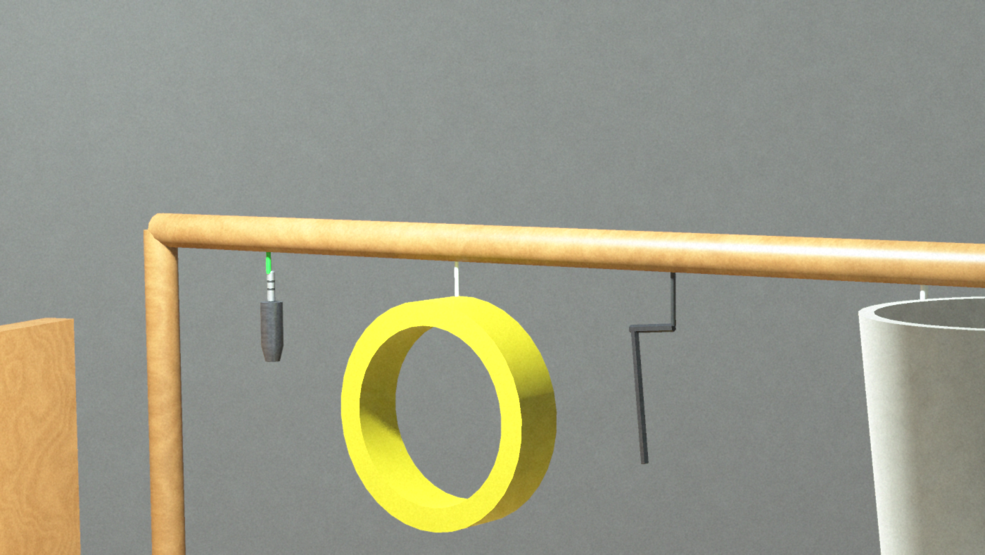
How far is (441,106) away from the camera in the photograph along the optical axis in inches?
156.95

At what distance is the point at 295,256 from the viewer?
396.8cm

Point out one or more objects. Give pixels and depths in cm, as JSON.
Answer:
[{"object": "plug", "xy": [271, 323], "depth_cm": 105.9}]

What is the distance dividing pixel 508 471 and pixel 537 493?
10.269ft

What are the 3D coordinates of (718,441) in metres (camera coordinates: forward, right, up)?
(4.112, 0.394, -0.286)

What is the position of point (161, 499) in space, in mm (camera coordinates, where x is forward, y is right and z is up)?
(1107, -155, -104)

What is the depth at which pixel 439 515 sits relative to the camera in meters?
0.98

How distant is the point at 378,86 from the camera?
396.7 centimetres

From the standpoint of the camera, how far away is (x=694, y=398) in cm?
409.9

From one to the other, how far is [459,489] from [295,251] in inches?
119.11

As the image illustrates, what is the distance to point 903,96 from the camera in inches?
161.95

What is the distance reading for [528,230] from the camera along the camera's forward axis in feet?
3.15

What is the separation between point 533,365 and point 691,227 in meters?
3.13

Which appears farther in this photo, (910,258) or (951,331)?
(910,258)

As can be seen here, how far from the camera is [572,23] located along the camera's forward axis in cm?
401.0

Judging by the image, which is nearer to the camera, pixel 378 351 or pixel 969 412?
pixel 969 412

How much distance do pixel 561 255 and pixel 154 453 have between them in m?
0.26

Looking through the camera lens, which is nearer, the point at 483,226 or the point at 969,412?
the point at 969,412
